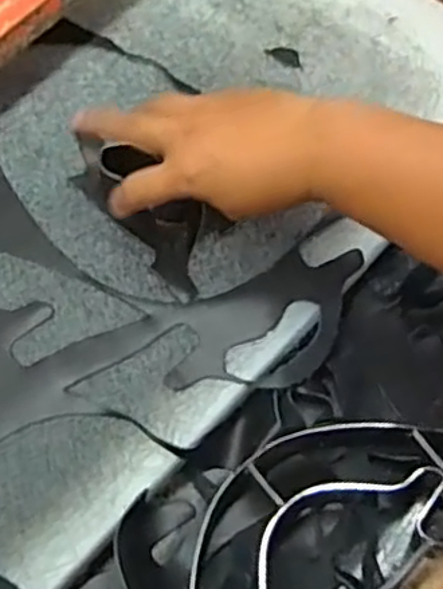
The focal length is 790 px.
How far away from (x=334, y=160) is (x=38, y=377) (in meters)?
0.226

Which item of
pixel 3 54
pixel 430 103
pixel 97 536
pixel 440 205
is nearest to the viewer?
pixel 440 205

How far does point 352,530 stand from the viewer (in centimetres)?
48.2

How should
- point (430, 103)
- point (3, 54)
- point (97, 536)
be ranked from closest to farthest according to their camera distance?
1. point (97, 536)
2. point (3, 54)
3. point (430, 103)

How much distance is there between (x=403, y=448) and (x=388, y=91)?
268mm

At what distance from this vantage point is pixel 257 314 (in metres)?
0.524

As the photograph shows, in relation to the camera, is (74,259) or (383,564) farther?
(74,259)

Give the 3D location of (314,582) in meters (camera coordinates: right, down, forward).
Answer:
(0.056, 0.174, 0.472)

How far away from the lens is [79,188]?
1.824ft

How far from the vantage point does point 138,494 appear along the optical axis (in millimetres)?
469

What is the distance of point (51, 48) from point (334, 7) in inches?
8.80

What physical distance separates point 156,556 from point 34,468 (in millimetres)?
94

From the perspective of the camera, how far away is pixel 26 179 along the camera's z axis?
21.95 inches

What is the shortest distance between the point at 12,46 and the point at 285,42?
0.686 ft

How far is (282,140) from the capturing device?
1.474 feet

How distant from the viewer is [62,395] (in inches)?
19.39

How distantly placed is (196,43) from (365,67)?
0.131m

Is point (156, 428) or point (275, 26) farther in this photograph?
point (275, 26)

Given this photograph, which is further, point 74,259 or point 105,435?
point 74,259

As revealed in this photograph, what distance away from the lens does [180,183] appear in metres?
0.470

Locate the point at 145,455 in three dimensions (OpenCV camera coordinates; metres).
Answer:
(-0.046, 0.099, 0.478)

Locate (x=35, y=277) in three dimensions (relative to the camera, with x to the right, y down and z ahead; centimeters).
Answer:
(-12.4, -1.1, 52.5)

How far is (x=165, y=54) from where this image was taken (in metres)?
0.608
